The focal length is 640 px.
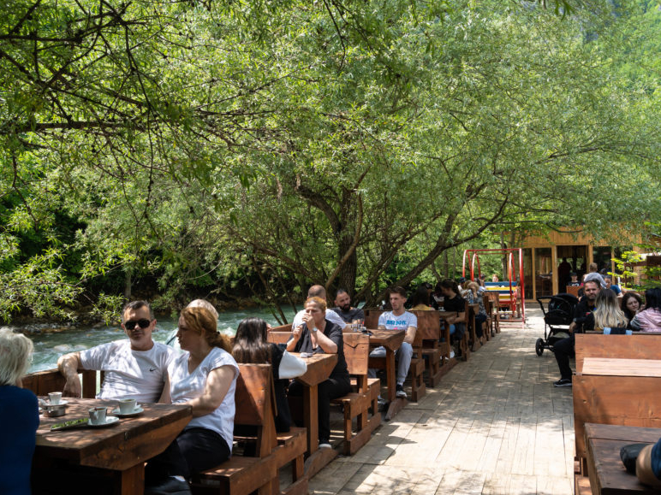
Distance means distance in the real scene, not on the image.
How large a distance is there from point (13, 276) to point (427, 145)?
210 inches

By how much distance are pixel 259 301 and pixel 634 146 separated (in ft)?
23.2

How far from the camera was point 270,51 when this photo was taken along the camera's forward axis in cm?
680

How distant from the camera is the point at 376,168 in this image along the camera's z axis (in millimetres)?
7889

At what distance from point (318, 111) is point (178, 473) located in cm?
417

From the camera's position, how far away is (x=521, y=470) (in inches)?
194

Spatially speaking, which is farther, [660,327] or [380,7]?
[380,7]

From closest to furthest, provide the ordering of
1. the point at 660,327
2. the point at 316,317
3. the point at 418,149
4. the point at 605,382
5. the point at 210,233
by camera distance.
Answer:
the point at 605,382, the point at 316,317, the point at 660,327, the point at 418,149, the point at 210,233

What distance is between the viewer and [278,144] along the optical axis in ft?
21.9

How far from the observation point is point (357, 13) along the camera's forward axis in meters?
4.20

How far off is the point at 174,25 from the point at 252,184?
3072mm

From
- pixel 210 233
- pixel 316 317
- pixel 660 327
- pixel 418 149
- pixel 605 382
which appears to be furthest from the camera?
pixel 210 233

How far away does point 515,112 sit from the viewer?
928 centimetres

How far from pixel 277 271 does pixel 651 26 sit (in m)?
9.23

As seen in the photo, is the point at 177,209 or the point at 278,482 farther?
the point at 177,209

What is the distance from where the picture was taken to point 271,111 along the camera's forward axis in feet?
19.1

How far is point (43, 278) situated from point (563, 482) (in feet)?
16.4

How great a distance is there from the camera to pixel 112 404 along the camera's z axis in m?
3.36

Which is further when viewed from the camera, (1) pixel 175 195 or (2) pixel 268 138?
(1) pixel 175 195

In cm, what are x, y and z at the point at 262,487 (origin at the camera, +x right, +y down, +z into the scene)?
(-41, 146, 384)

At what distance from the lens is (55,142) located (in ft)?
18.9

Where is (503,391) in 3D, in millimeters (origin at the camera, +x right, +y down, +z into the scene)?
(2210, 1835, 8188)

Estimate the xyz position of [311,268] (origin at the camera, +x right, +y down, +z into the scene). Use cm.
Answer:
(-33, 36, 1066)
